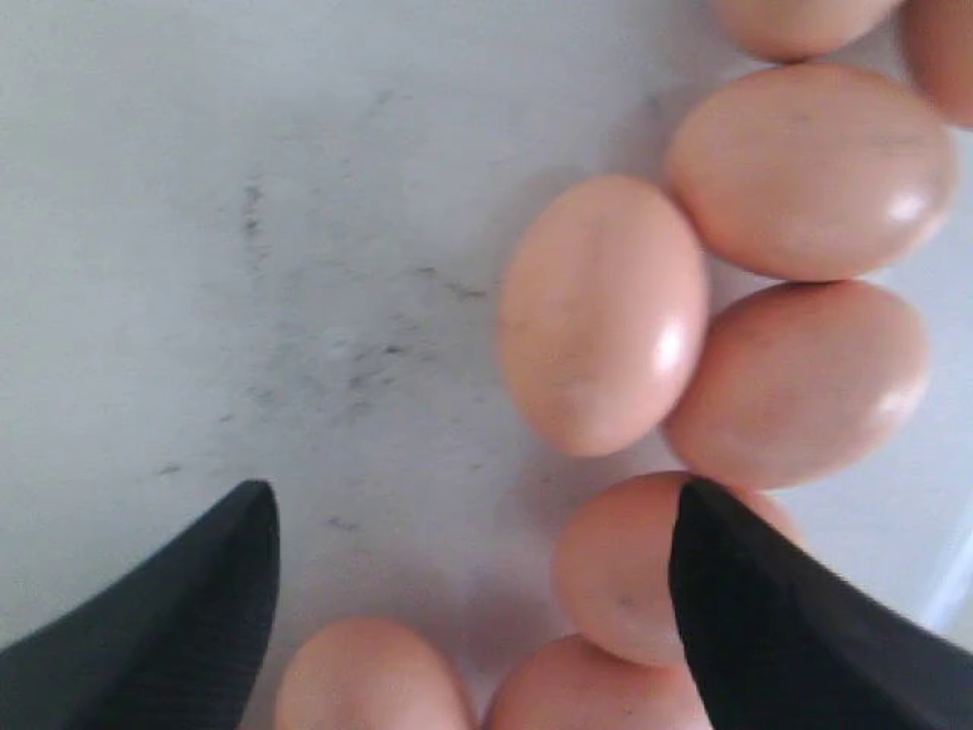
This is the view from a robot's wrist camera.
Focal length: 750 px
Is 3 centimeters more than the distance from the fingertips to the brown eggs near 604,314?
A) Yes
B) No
B
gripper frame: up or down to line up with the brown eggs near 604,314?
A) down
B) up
B
